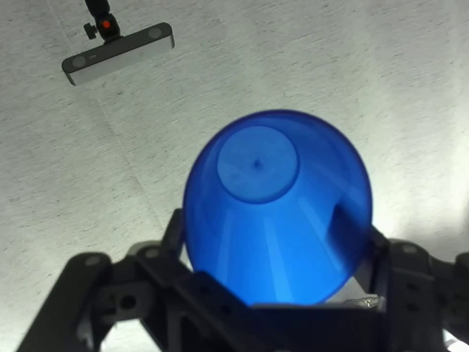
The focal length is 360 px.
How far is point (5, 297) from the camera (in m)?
1.122
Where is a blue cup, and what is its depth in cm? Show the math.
Pixel: (282, 260)
Endpoints: (183, 208), (372, 206)
Size in pixels = √((372 − 183)² + (208 − 206)²) = 189 px
True size ≈ 7.4 cm
Depth = focal length × true size / size in pixels = 360 × 7.4 / 189 = 14.1 cm
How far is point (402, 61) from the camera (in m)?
1.026
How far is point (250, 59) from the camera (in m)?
0.948
